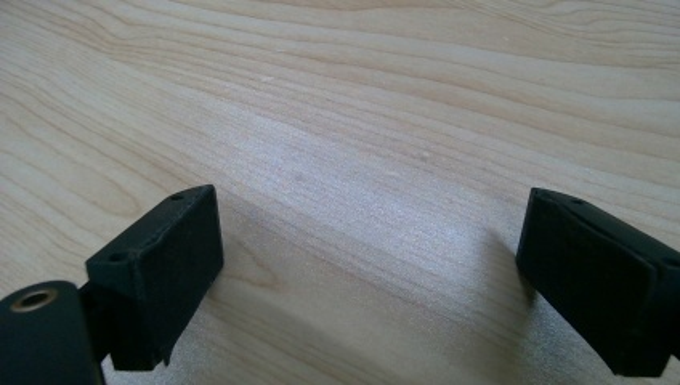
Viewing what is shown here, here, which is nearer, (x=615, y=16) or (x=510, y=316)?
(x=510, y=316)

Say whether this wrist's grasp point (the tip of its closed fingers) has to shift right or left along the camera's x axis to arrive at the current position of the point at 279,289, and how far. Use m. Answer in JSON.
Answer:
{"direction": "left", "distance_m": 0.025}

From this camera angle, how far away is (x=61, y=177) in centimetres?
11.1

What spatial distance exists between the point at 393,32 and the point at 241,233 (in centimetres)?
10.0

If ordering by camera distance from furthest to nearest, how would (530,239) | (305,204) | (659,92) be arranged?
(659,92) → (305,204) → (530,239)

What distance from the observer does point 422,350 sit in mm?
89

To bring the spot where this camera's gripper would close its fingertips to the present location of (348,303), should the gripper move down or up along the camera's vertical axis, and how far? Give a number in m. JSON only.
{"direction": "down", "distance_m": 0.024}

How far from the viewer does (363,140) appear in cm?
11.8

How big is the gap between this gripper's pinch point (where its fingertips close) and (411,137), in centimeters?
3.0

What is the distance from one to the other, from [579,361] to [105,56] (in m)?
0.186

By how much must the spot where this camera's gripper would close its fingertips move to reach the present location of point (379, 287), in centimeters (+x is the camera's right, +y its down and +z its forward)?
(0.2, 2.0, -1.6)

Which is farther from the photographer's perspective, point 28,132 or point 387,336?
point 28,132

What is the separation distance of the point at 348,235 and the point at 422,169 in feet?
0.108

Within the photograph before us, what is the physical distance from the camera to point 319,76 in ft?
0.429

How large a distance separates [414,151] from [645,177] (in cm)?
7.5

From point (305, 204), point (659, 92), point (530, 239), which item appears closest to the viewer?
point (530, 239)

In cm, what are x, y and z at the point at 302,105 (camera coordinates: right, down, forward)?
(-1.3, -3.1, 12.4)

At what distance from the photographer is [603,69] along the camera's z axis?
5.26 inches

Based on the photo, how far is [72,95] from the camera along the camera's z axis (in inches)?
4.96

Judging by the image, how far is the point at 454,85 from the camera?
0.423 ft

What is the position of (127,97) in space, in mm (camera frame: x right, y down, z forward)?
(-77, -35, 126)

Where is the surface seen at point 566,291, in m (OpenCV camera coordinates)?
(0.049, 0.021, 0.074)

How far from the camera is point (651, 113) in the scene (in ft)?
0.408

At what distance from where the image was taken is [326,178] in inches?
4.37

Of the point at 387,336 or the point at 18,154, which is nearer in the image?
the point at 387,336

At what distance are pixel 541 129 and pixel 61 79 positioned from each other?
6.91 inches

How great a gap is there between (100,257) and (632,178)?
0.146m
